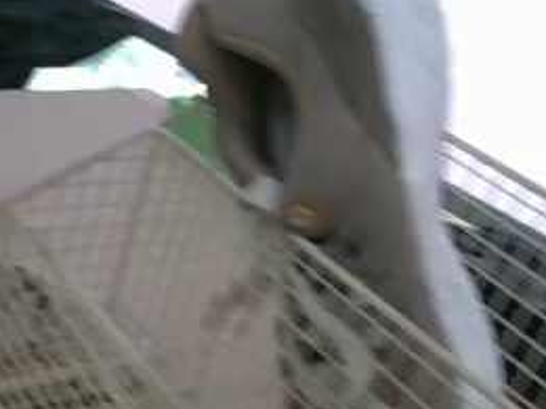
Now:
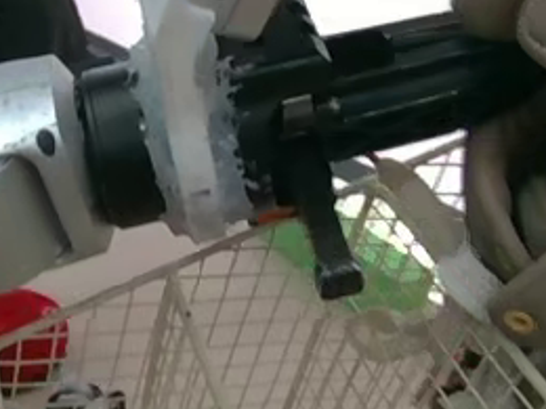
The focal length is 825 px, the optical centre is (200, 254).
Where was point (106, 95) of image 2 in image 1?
moved
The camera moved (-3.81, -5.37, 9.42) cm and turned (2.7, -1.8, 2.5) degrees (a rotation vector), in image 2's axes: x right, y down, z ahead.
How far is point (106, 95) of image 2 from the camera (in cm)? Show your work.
In image 1: it moved, so can't triangulate
Depth by eye ~ 21.3 cm
